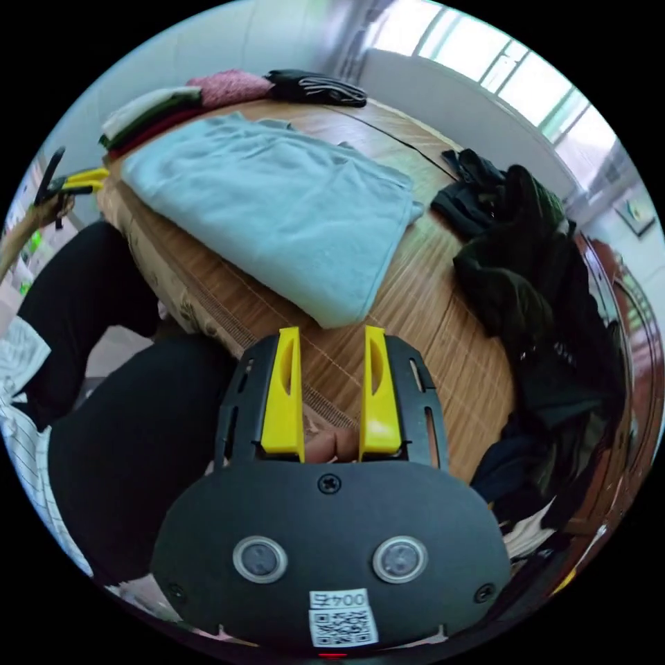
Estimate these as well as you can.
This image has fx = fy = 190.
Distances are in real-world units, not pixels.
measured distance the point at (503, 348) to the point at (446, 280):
15.3cm
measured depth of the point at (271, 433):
6.3cm
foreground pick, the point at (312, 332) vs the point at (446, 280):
the point at (312, 332)
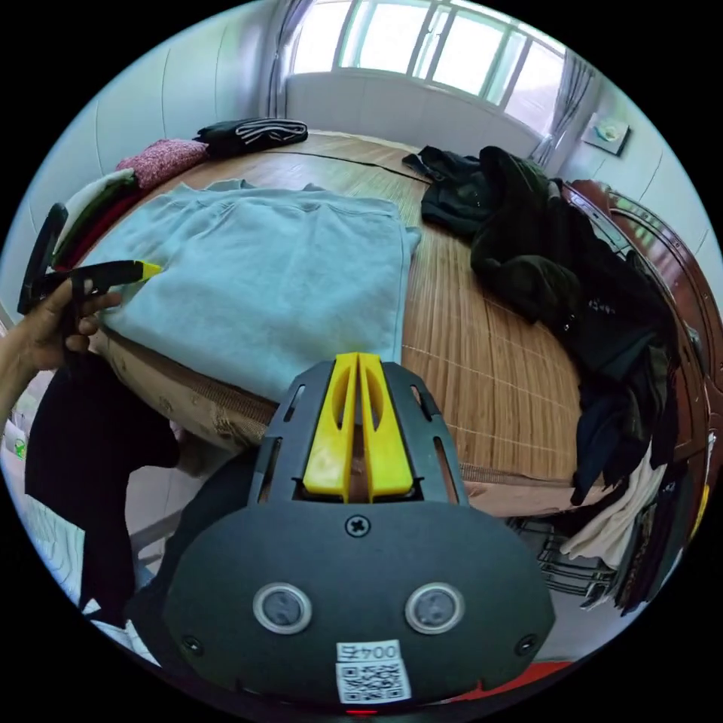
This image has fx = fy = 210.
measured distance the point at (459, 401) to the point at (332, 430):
14.3cm
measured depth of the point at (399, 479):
6.1cm
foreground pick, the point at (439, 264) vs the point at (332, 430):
the point at (332, 430)
